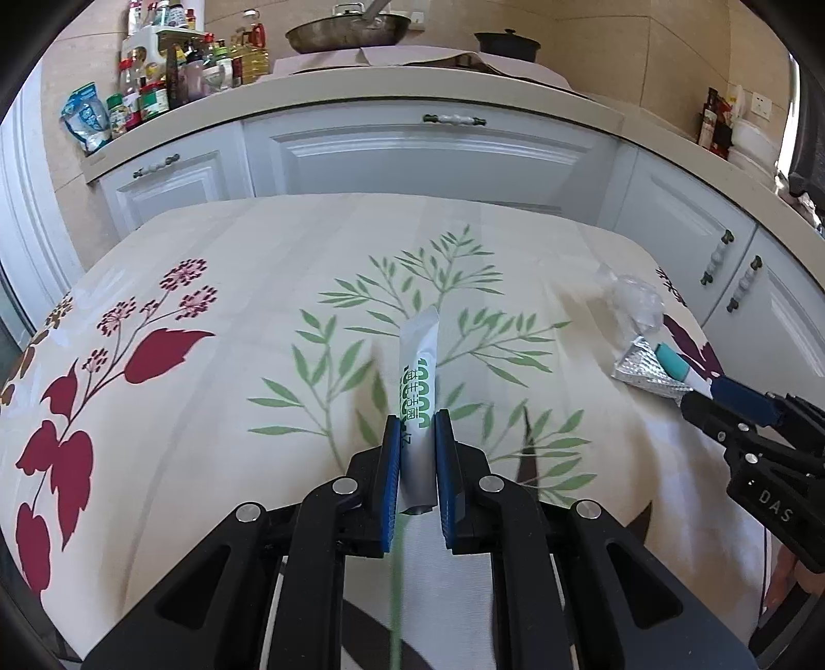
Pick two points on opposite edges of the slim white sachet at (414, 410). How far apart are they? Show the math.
Actual span ≈ 1.4 cm
Endpoints: (398, 410), (434, 410)
Span in pixels = 434 - 398 = 36 px
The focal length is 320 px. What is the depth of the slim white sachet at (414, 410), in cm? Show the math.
Depth = focal length * actual span / span in pixels = 320 * 1.4 / 36 = 12.4 cm
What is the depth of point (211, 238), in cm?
28.6
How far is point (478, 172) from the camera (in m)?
0.565
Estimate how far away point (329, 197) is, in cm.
35.0
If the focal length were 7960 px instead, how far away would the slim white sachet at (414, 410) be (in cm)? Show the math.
Depth = focal length * actual span / span in pixels = 7960 * 1.4 / 36 = 309.6 cm
